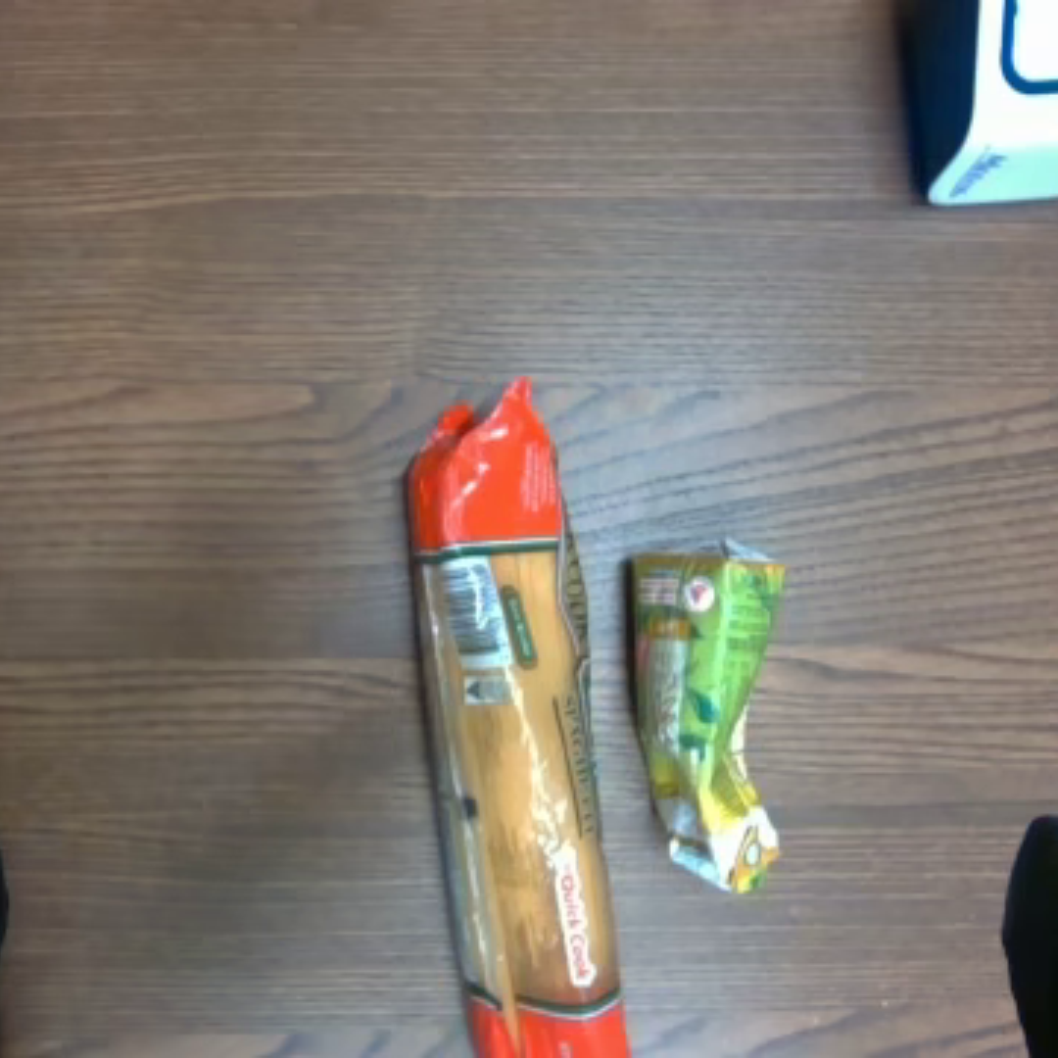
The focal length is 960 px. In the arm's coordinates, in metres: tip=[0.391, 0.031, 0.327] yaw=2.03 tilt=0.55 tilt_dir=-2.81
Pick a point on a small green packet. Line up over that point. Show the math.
Small green packet: pixel (709, 592)
Spot straight below the gripper: (431, 680)
Gap right in the image: about 0.109 m
Gap up in the image: about 0.037 m
Image right, in the arm's axes = (cos(yaw), sin(yaw)) = (cos(2.03), sin(2.03)) = (-0.443, 0.896)
Image up, in the arm's axes = (-sin(yaw), cos(yaw)) = (-0.896, -0.443)
Move = gap right * image right + gap up * image up = 0.109 * (-0.443, 0.896) + 0.037 * (-0.896, -0.443) = (-0.081, 0.081) m
New position = tip + move = (0.391, 0.031) + (-0.081, 0.081) = (0.310, 0.112) m
Distance to move = sqrt((-0.081)^2 + 0.081^2) = 0.115 m
Lined up to begin with (within 0.02 m)? 0.115 >= 0.02, so no
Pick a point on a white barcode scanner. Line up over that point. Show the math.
White barcode scanner: pixel (1044, 74)
Spot straight below the gripper: (431, 680)
Gap right in the image: about 0.251 m
Gap up in the image: about 0.253 m
Image right, in the arm's axes = (cos(yaw), sin(yaw)) = (cos(2.03), sin(2.03)) = (-0.443, 0.896)
Image up, in the arm's axes = (-sin(yaw), cos(yaw)) = (-0.896, -0.443)
Move = gap right * image right + gap up * image up = 0.251 * (-0.443, 0.896) + 0.253 * (-0.896, -0.443) = (-0.338, 0.113) m
New position = tip + move = (0.391, 0.031) + (-0.338, 0.113) = (0.053, 0.144) m
Distance to move = sqrt((-0.338)^2 + 0.113^2) = 0.356 m
Lined up to begin with (within 0.02 m)? 0.356 >= 0.02, so no
